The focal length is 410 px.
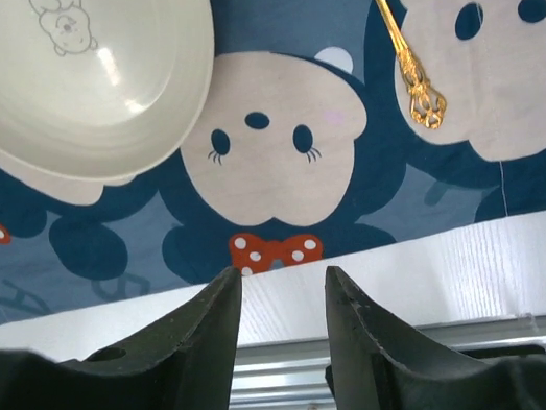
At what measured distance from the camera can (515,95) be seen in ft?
0.766

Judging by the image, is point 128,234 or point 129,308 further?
point 129,308

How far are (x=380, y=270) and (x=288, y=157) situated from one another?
12.2 cm

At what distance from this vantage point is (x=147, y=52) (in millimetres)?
255

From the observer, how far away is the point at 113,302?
15.77 inches

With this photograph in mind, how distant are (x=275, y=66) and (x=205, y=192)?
0.109m

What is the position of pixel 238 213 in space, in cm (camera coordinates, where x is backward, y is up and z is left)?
(-31.5, -0.6, 2.6)

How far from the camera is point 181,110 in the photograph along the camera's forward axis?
26.0 cm

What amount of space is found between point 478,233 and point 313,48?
0.176 metres

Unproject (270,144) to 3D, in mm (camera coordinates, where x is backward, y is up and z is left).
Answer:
(-280, 41, 1)

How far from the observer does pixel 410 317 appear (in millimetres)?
348

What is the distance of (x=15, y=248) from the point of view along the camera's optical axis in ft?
1.246

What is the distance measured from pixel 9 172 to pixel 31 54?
4.22 inches

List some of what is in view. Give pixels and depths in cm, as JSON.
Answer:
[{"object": "gold utensil", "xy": [424, 105], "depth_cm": 24.7}]

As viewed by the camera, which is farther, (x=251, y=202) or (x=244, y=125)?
(x=251, y=202)

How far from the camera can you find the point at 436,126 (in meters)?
0.252

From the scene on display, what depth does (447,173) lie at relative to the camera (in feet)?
0.878

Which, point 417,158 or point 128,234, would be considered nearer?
point 417,158
